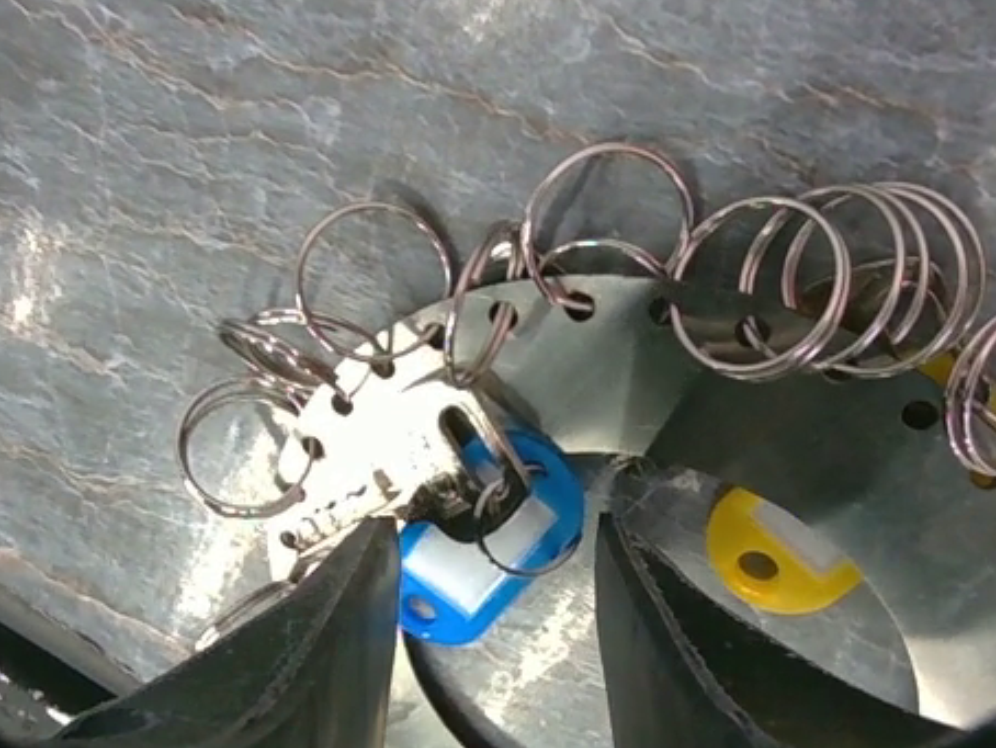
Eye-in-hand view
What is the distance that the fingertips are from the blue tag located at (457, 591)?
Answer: 13 mm
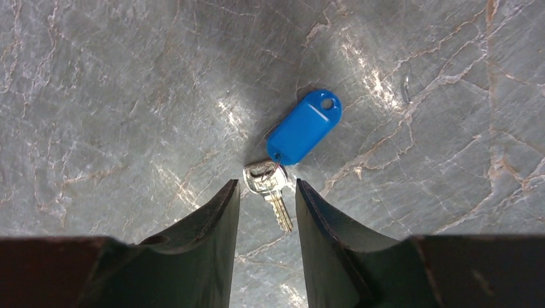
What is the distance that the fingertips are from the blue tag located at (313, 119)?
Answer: 44 mm
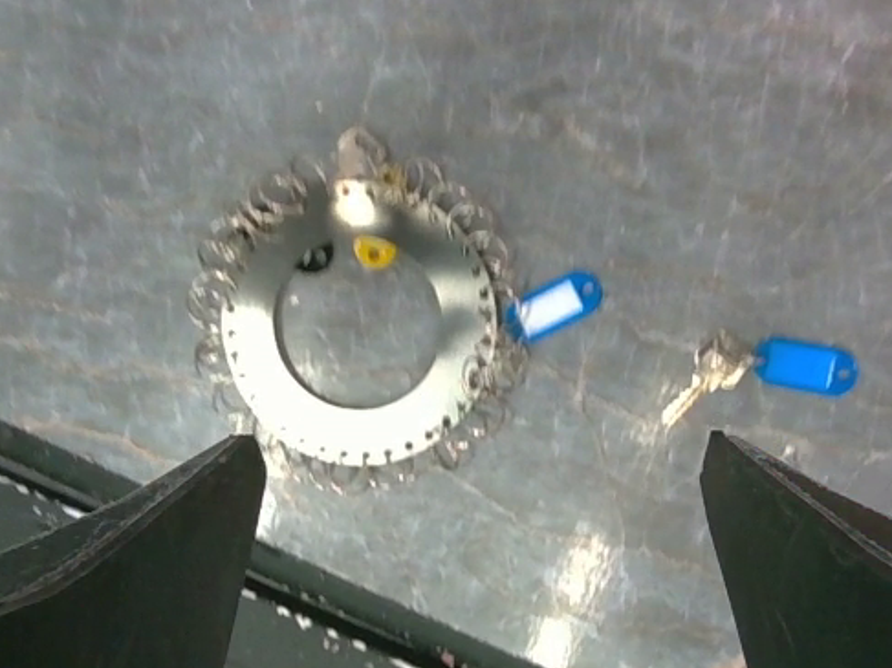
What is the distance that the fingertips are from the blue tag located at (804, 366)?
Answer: 267 mm
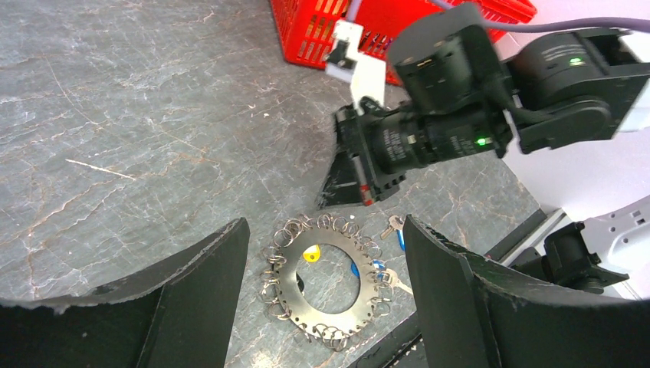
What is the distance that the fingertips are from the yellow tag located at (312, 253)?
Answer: 272 mm
